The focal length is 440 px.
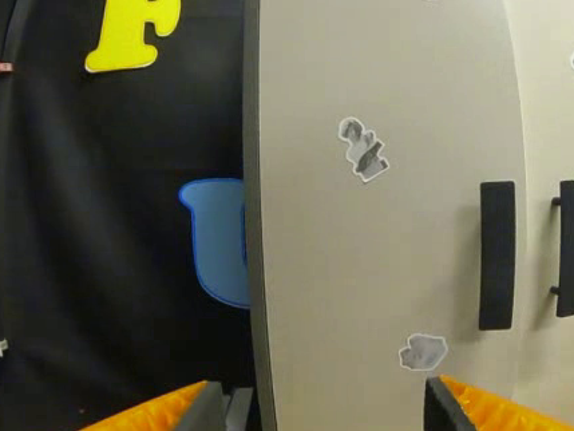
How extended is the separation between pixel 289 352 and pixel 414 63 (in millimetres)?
347

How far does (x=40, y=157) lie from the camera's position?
0.855m

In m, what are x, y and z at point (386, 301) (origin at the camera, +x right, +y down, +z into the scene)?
(0.091, 0.093, 0.387)

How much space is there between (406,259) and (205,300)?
64.0 cm

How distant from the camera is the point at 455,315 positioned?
36.9 cm

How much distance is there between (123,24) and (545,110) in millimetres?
939

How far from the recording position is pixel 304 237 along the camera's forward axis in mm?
407

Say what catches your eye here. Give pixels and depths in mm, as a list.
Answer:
- cabinet (466,206): 361 mm

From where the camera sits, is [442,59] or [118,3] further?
[118,3]

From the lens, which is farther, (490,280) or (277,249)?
(277,249)

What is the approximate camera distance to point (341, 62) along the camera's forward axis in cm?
38.5

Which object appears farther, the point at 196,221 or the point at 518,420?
the point at 196,221

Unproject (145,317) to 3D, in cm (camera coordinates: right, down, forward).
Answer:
(-32.5, 26.7, 91.9)

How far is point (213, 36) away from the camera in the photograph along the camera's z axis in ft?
3.004

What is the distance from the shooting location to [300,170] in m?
0.404

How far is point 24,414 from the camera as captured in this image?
818mm

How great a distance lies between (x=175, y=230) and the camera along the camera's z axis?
3.015 ft

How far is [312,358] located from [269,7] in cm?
41.8
